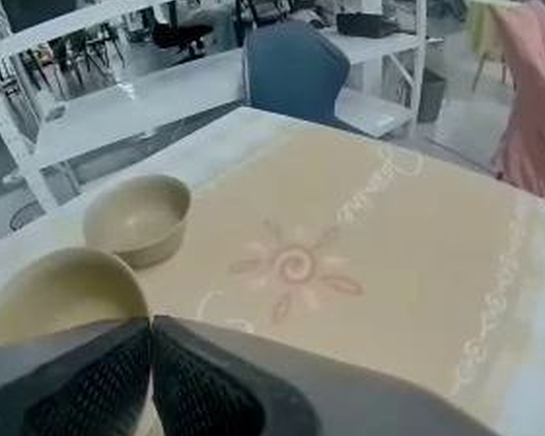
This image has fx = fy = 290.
distance camera to the free bowl seen at <137, 217> ... 310 mm.
camera depth of the spot at <390, 296> ... 256 mm.
real distance the spot at <390, 296> to the free bowl seen at <137, 217> ... 263 mm.
more distant of the spot at <215, 211> / the spot at <324, 6> ... The spot at <324, 6>.
the spot at <308, 197> or the spot at <148, 117> farther away ... The spot at <148, 117>.
depth margin the spot at <359, 41> over the spot at <166, 265> ... 1132 mm.
